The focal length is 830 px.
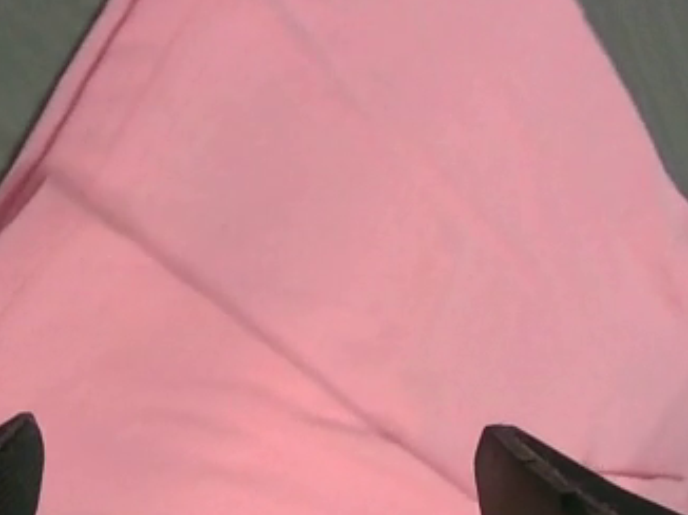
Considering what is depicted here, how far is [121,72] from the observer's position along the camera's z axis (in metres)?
0.25

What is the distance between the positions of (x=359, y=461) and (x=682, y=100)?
27.6 centimetres

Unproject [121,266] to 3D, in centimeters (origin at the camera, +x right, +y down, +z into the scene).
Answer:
(-7.3, 0.3, 26.7)

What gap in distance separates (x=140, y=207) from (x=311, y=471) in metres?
0.15

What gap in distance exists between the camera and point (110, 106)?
0.829 ft

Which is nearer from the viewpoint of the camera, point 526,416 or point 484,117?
point 484,117

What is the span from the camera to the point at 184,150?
0.28 metres

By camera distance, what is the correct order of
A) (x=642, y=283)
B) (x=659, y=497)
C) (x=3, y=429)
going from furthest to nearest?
(x=659, y=497) > (x=642, y=283) > (x=3, y=429)

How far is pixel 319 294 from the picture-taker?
0.33 m

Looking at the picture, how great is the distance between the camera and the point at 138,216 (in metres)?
0.27

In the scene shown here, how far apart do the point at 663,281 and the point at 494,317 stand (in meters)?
0.16

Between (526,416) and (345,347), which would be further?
(526,416)

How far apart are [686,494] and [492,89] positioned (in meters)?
0.42

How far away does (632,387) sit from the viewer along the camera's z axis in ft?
1.74

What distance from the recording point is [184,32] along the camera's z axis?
0.871 feet

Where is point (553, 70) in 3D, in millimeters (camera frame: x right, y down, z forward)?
(96, -85, 398)

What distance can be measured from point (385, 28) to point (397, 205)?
7.1 cm

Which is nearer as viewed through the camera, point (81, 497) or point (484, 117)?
point (81, 497)

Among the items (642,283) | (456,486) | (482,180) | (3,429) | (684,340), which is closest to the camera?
(3,429)

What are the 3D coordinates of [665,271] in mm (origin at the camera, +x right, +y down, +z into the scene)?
(195, 9, 519)

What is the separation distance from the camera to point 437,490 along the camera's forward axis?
16.47 inches

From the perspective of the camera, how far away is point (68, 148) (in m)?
0.25

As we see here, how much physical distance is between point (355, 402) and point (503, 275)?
0.10 metres
